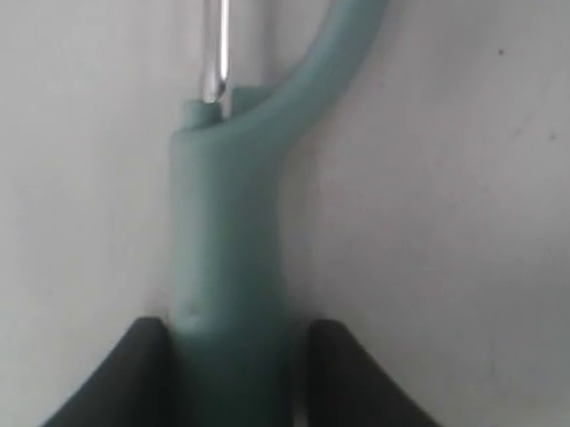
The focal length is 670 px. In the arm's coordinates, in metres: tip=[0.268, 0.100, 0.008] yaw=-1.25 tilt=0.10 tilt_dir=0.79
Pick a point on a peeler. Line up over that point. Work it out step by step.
Peeler: pixel (226, 237)
Going straight down, the gripper lands at: (232, 370)
Offset right in the picture: about -0.001 m
Offset up in the picture: about 0.029 m
Picture right, in the arm's axes = (cos(yaw), sin(yaw)) = (cos(-1.25), sin(-1.25)) = (0.315, -0.949)
Picture up, in the arm's axes = (-sin(yaw), cos(yaw)) = (0.949, 0.315)
Move = offset right * picture right + offset up * picture up = -0.001 * (0.315, -0.949) + 0.029 * (0.949, 0.315) = (0.027, 0.010) m
New position = tip + move = (0.268, 0.100) + (0.027, 0.010) = (0.295, 0.110) m
Distance to move = sqrt(0.027^2 + 0.010^2) = 0.029 m
Lined up to begin with (within 0.02 m)? 0.029 >= 0.02, so no
